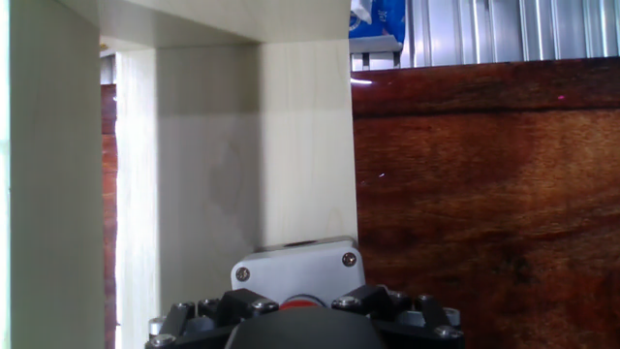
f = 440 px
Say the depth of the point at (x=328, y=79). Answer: around 12.0 in
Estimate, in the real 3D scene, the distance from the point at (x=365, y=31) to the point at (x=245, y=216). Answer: around 12.6 in
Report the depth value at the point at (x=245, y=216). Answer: around 11.9 in
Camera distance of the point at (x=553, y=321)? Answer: around 21.2 in
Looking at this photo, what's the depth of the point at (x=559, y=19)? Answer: around 22.1 in
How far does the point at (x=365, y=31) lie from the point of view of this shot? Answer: around 20.7 in
